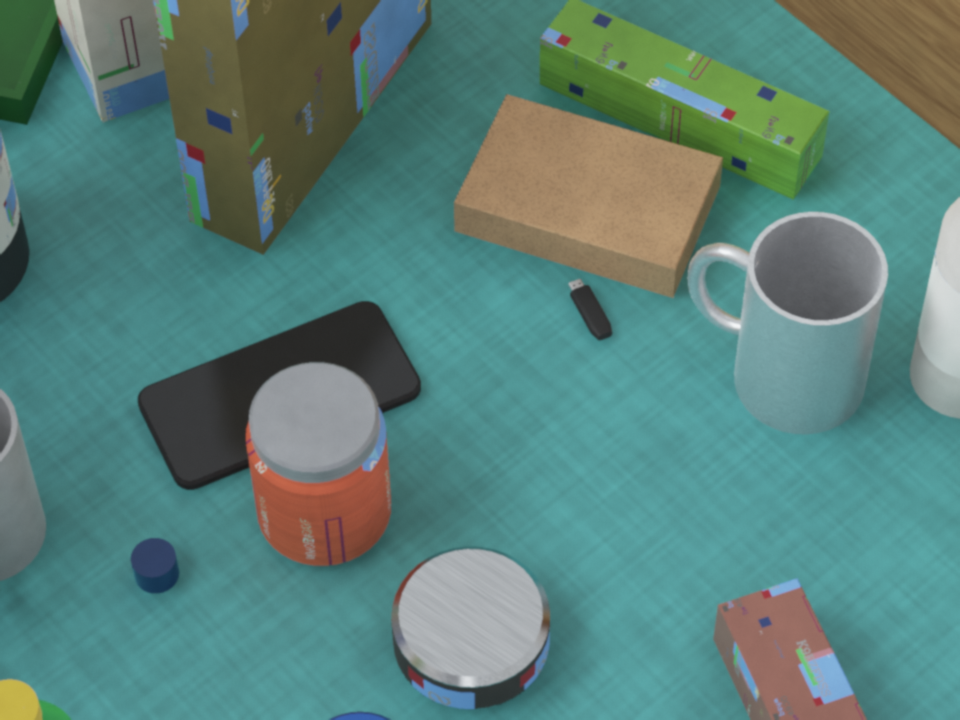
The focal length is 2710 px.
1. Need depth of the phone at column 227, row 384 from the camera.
1.56 m
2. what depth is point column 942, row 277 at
1.47 m
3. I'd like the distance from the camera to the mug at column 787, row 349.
1.48 m
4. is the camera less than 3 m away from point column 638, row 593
yes
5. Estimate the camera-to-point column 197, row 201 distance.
1.61 m
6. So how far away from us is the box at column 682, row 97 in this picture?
1.63 m
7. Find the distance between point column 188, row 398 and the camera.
1.55 m
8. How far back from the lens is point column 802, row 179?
1.64 m
